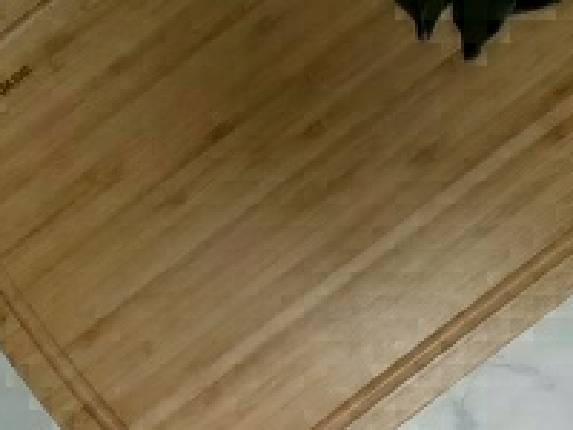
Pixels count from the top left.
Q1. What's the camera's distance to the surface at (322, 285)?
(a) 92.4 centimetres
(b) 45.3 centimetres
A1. b

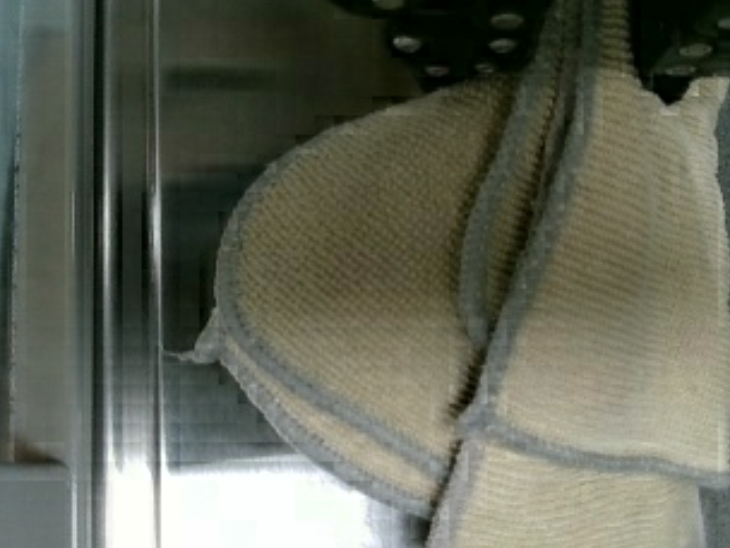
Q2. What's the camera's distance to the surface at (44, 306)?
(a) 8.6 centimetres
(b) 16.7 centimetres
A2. b

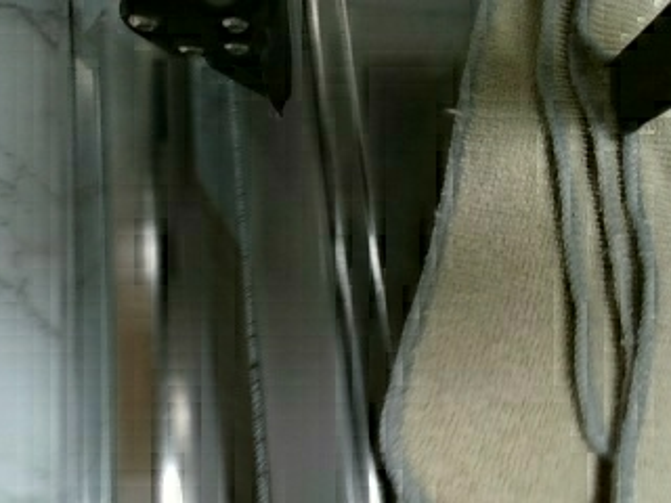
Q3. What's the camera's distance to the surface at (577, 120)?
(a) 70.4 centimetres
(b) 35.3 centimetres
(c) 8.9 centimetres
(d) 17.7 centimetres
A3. d

